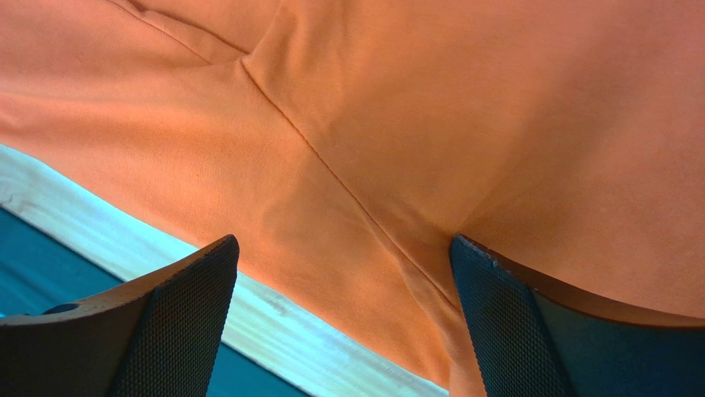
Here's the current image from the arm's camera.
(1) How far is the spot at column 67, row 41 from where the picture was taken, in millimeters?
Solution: Its depth is about 158 mm.
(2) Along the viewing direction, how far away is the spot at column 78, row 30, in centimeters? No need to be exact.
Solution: Roughly 15 cm.
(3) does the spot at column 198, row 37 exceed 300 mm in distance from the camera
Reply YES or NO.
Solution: NO
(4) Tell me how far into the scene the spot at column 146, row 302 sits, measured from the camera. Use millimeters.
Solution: The camera is 81 mm from the spot at column 146, row 302.
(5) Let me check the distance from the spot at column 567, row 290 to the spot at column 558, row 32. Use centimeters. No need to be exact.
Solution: Around 8 cm, point to point.
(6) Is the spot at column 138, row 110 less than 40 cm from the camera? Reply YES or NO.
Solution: YES
